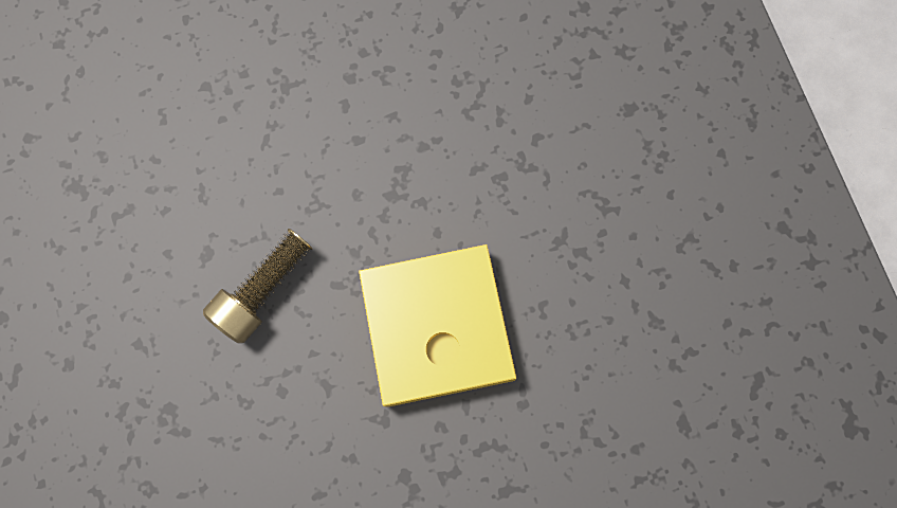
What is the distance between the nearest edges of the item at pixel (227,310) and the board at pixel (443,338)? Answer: About 1.0 inches.
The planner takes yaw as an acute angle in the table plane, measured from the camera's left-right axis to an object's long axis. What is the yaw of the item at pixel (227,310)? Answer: About 51 deg.
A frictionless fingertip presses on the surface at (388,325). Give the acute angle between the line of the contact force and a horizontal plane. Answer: About 90 deg.
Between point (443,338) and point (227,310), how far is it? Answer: About 4.0 inches.
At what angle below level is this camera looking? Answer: About 76 deg.
